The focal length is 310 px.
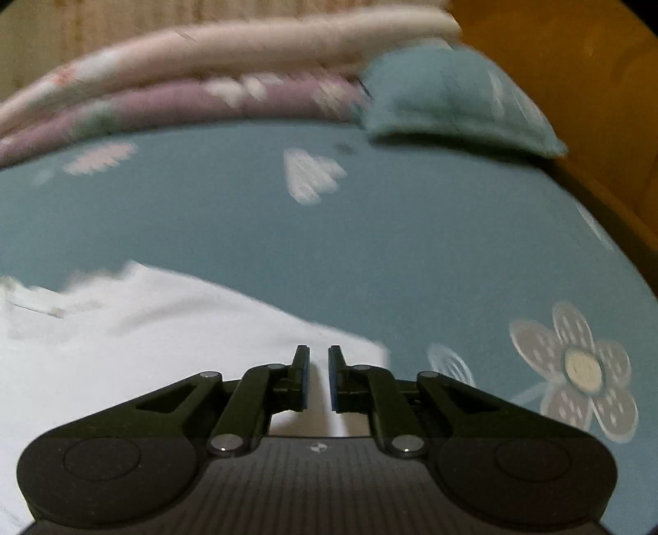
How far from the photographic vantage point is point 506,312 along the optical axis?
0.214m

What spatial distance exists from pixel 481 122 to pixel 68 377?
64.1 centimetres

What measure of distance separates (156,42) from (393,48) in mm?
494

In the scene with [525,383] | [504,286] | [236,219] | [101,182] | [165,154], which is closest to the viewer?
[525,383]

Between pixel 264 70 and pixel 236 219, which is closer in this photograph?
pixel 236 219

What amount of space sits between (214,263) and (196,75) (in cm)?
51.4

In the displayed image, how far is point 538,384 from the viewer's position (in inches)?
6.57

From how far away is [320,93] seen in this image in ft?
1.682

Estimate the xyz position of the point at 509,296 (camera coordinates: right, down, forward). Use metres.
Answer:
(0.166, 0.014, 0.227)

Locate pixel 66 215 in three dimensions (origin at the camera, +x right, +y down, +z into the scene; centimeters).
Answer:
(-31.2, -8.0, 27.8)

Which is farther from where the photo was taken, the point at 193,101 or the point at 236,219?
the point at 193,101

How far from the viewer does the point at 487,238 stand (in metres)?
0.286

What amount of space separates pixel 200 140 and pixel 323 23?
0.351 m

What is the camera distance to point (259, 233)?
26.3 centimetres

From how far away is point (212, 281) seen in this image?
0.219 metres

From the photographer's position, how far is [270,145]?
1.370 ft

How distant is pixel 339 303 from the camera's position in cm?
21.2

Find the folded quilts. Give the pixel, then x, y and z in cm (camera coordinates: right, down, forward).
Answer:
(185, 82), at (-27.1, -40.4, 48.7)
